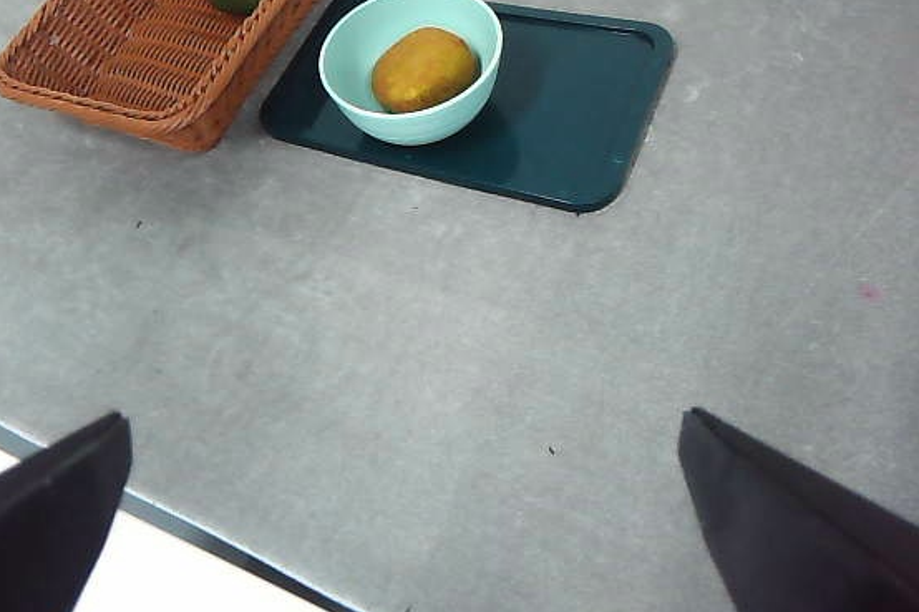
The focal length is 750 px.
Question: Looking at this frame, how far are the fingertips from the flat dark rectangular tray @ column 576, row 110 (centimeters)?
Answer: 41.4

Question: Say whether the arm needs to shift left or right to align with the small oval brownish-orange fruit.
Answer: right

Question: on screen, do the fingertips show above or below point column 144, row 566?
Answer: above

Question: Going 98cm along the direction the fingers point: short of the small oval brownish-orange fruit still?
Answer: no

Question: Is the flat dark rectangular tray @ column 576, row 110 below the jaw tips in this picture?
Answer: no

